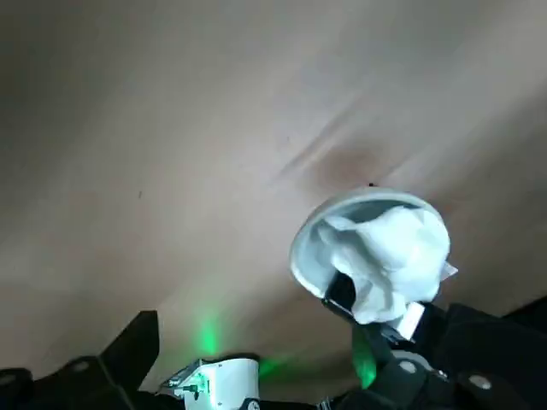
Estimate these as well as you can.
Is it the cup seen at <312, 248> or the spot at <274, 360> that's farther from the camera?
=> The spot at <274, 360> lies farther out.
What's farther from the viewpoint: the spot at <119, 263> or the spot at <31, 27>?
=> It's the spot at <119, 263>.
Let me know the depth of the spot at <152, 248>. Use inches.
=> 18.2 inches or so.
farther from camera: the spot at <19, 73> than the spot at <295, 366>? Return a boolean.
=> False
